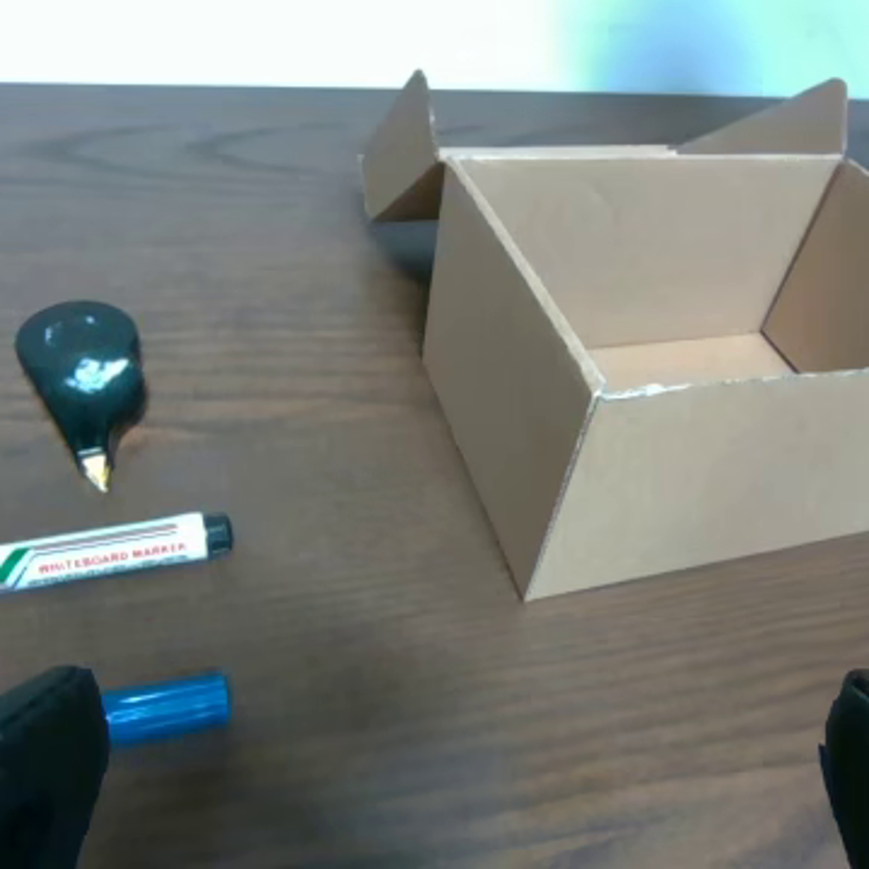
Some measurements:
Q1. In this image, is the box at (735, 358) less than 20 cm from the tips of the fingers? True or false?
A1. false

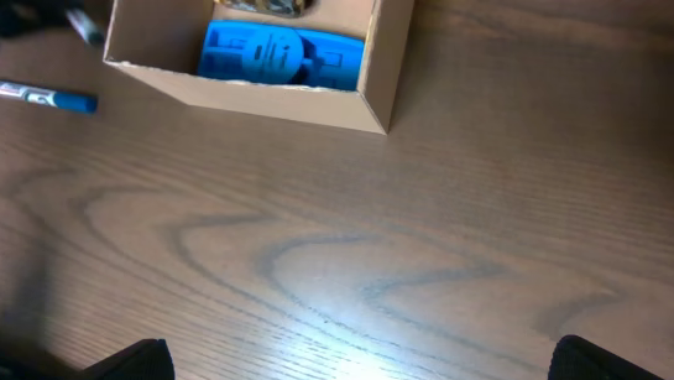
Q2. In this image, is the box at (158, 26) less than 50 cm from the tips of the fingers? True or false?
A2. true

